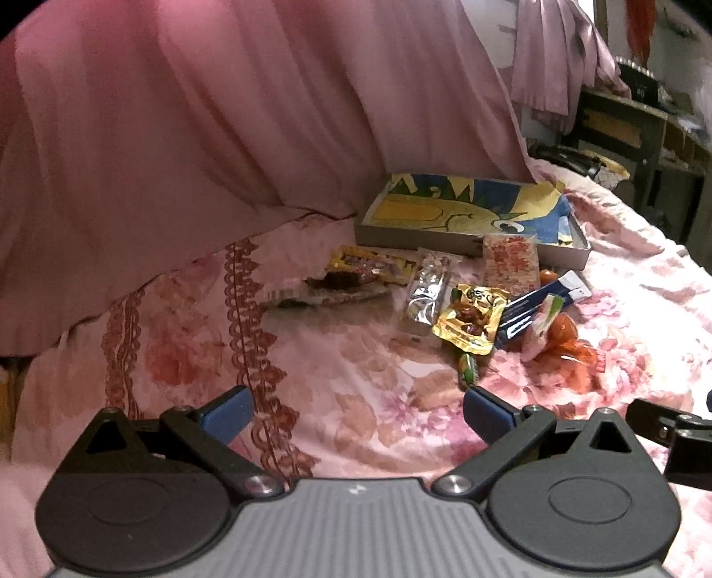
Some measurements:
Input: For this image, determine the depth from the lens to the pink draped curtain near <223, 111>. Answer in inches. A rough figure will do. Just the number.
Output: 17
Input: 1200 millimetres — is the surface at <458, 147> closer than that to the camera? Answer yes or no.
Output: Yes
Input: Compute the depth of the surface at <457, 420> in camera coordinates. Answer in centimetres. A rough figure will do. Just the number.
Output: 27
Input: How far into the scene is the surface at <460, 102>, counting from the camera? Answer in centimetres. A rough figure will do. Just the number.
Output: 53
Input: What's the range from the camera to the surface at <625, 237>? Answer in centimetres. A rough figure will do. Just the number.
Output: 44
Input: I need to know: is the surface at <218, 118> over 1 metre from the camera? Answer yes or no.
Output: No
